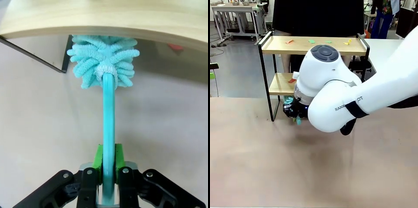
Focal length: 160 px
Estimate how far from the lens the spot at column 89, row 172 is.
approximately 10.2cm
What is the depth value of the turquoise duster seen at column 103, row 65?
approximately 12.5cm
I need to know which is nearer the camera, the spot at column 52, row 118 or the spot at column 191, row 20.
the spot at column 191, row 20
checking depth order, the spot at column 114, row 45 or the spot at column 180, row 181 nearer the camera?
the spot at column 114, row 45
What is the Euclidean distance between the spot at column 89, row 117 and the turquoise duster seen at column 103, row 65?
approximately 15.7cm
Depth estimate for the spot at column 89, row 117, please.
approximately 27.1cm
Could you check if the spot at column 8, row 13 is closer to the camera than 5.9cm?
no
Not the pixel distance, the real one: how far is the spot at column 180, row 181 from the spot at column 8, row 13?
approximately 35.0cm
